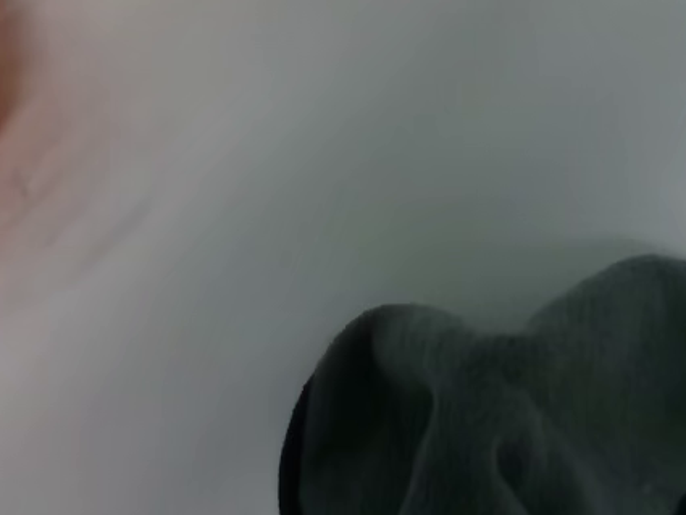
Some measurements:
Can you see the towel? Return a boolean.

True

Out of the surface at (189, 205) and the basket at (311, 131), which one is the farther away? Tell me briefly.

The camera can't see the basket from here.

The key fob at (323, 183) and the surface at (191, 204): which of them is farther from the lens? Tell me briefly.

I don't see a key fob.

